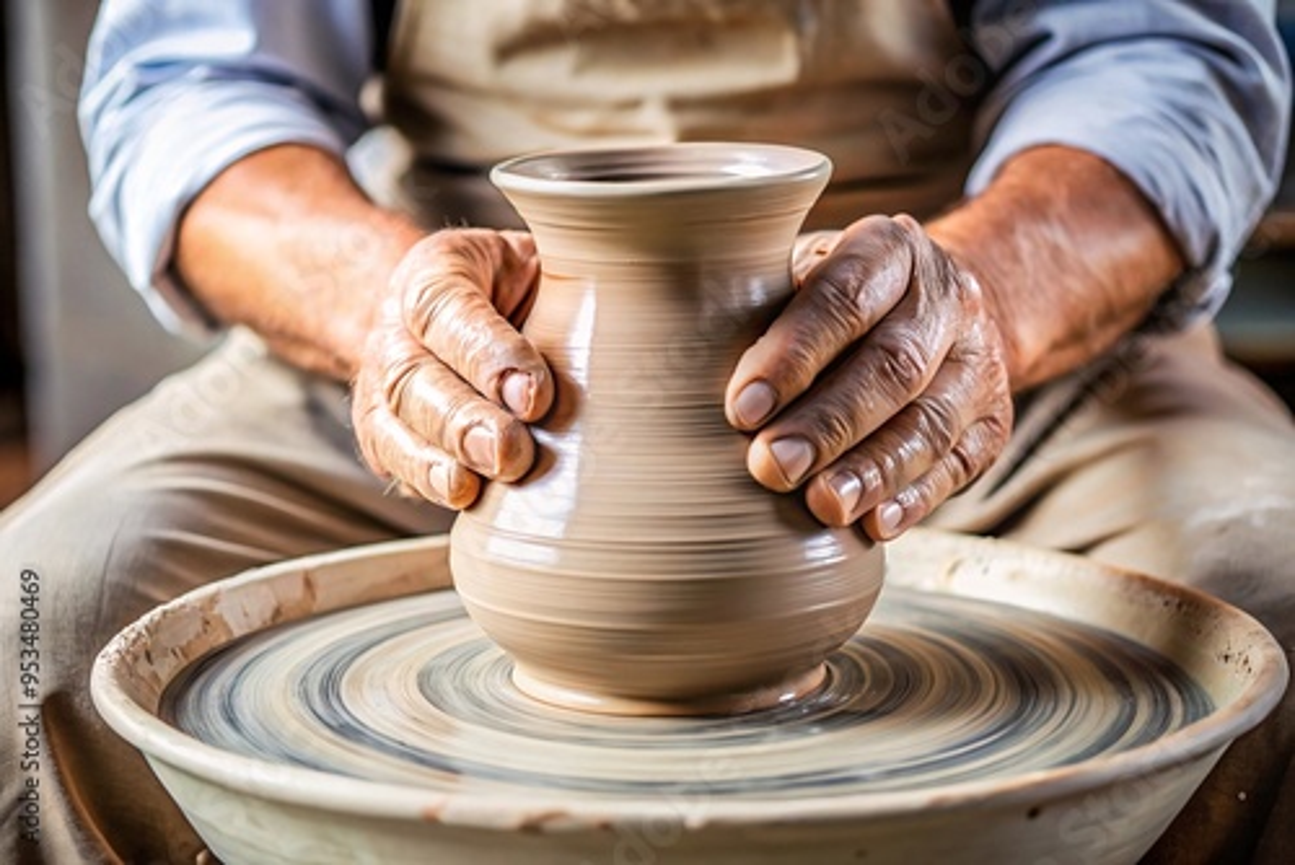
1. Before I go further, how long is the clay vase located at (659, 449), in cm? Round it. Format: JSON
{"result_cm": 20}
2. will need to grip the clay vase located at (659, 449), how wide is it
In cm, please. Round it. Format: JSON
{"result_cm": 13}
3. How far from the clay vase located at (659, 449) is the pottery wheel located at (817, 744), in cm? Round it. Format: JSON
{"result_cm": 12}
